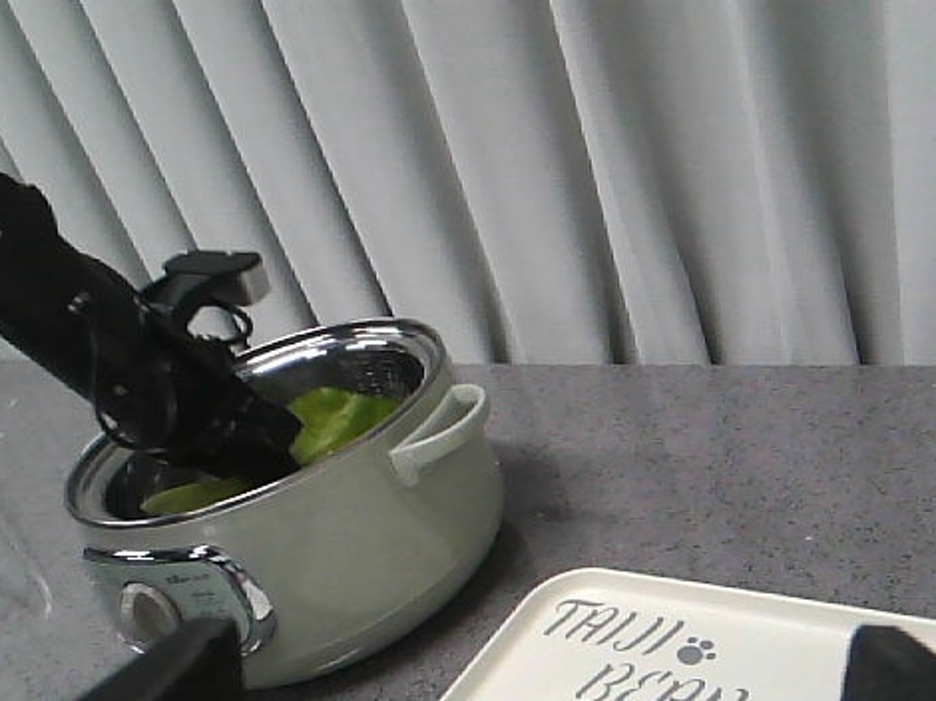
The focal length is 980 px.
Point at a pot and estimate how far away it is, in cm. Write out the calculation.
Location: (331, 558)
Edges: (109, 602), (486, 413)
Size in pixels = √((486 - 109)² + (602 - 413)²) = 422 px
Actual size ≈ 23.1 cm
Distance from the camera = focal length × actual size / size in pixels = 980 × 23.1 / 422 = 53.6 cm
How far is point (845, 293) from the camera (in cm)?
69.3
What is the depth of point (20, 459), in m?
1.096
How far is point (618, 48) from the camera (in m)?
0.683
